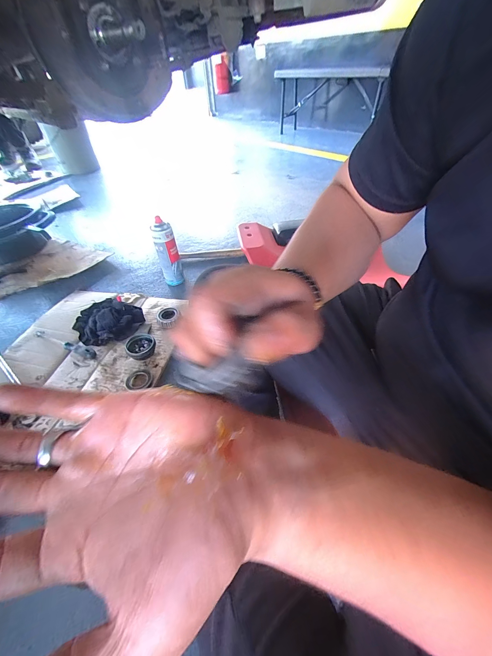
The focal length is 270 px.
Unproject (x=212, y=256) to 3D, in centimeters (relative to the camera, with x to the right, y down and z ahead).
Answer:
(-12.5, -26.8, 100.7)

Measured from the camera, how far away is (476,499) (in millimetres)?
176

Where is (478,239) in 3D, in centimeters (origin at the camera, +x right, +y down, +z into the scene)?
(16.5, -6.3, 19.0)

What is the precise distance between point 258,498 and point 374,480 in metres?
0.070

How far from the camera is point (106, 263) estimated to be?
1004 millimetres

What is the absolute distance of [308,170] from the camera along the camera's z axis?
5.386ft

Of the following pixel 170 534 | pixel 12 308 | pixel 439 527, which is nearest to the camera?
pixel 170 534

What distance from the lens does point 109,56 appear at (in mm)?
601

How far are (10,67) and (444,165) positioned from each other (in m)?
1.490

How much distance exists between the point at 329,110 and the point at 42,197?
2.285m

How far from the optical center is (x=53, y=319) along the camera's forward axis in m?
0.793

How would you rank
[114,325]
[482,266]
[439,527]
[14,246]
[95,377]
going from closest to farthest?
1. [439,527]
2. [482,266]
3. [95,377]
4. [114,325]
5. [14,246]

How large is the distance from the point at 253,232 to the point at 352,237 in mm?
657

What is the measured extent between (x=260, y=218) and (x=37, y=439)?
49.26 inches

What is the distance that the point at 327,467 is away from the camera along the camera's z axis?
5.55 inches

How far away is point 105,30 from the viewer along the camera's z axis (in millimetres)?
562

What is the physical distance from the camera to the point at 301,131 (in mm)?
2339

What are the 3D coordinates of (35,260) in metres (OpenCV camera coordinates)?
(-0.854, -0.275, 1.087)

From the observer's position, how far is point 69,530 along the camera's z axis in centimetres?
12.2

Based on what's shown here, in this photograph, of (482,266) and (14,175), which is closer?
(482,266)

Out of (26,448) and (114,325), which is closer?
(26,448)

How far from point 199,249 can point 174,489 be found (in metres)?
1.018

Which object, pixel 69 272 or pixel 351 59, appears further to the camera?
pixel 351 59
